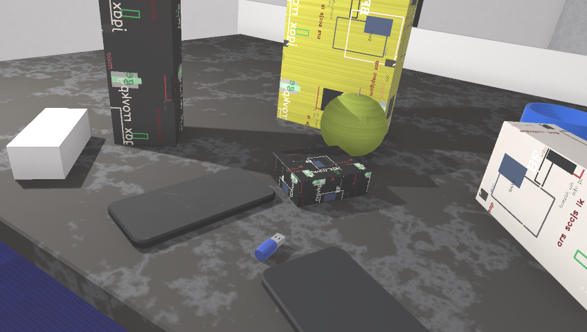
**Question:** Tell me the distance from the viewpoint to the block at x=50, y=144. Round it. Say it as you would aloud.
**Answer:** thirty-seven centimetres

**Question:** Compare the depth of the box at x=319, y=175 and the plug at x=269, y=247; which is closer to the camera?
**Answer:** the plug

**Question:** Please compare the phone at x=187, y=206 and the point at x=415, y=3 and say which is nearer to the camera.
**Answer:** the phone at x=187, y=206

